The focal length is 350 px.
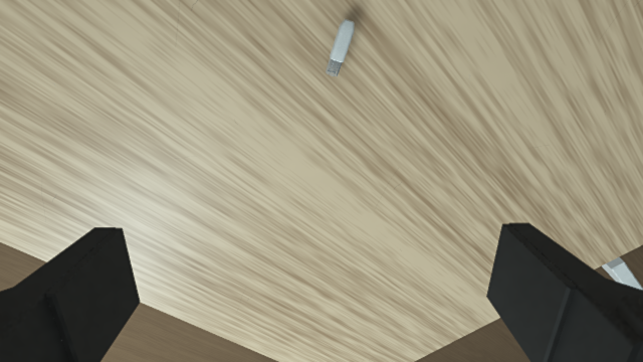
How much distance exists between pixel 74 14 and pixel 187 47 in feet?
0.31

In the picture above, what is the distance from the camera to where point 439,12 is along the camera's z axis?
0.32 metres

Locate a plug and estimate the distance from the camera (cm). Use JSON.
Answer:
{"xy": [340, 46], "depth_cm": 32.0}

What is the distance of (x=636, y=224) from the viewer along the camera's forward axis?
500 millimetres

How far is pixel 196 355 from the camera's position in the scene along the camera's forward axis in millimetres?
1802

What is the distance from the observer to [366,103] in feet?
1.21

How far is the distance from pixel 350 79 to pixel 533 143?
9.29 inches

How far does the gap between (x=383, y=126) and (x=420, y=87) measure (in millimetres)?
55

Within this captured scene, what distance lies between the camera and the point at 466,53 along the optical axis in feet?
1.13

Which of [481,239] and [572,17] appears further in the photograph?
[481,239]

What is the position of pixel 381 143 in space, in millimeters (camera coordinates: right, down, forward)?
(68, -43, 397)

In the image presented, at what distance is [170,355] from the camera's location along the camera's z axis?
178.7 cm

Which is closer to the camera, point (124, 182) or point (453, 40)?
point (453, 40)

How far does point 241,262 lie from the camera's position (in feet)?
1.62

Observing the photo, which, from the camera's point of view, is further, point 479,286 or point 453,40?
point 479,286

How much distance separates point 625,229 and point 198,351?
6.075 ft

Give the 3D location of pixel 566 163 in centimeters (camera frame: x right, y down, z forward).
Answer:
(30.2, -2.2, 42.9)

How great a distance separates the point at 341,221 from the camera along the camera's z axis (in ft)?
1.51
